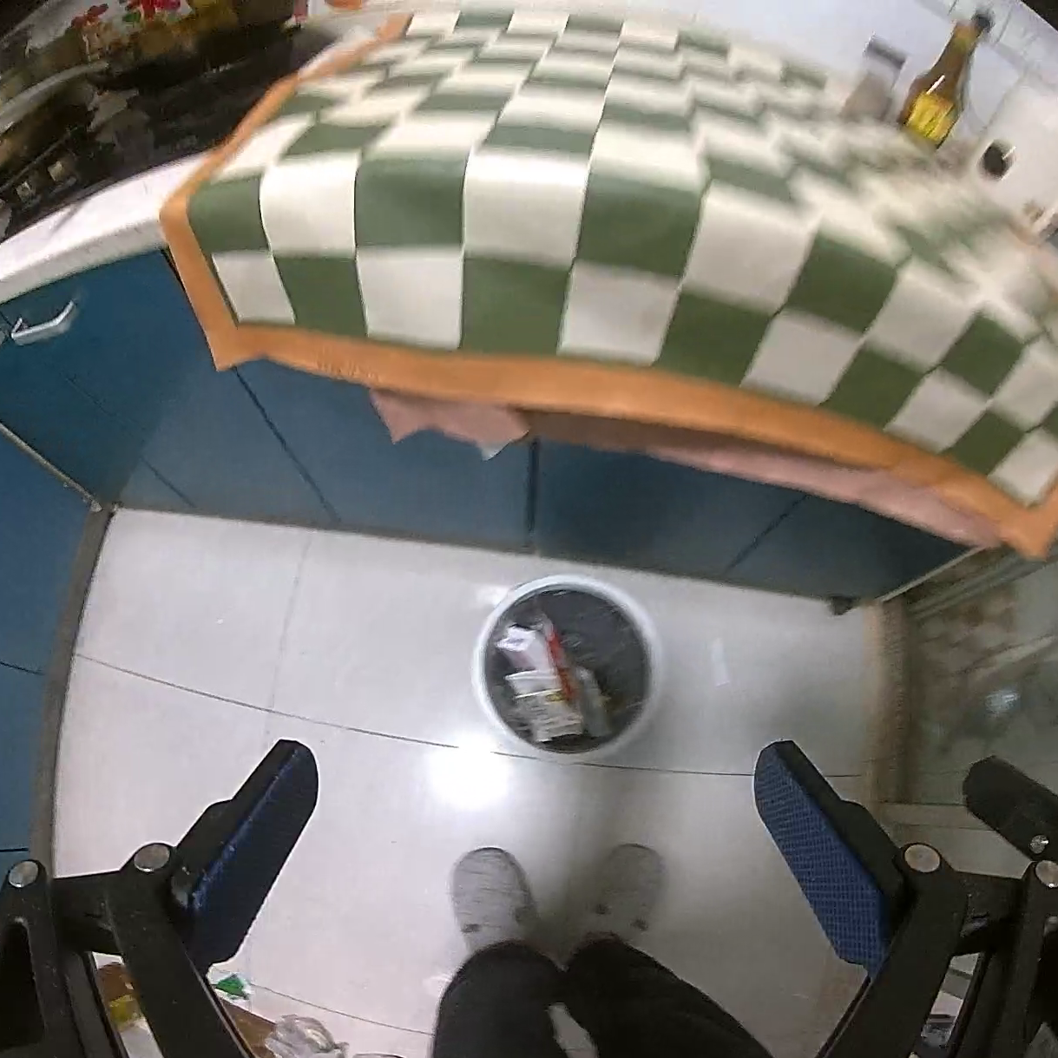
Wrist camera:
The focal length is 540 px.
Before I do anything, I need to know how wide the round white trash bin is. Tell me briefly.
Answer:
roughly 22.9 cm
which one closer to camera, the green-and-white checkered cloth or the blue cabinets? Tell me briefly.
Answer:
The green-and-white checkered cloth is closer.
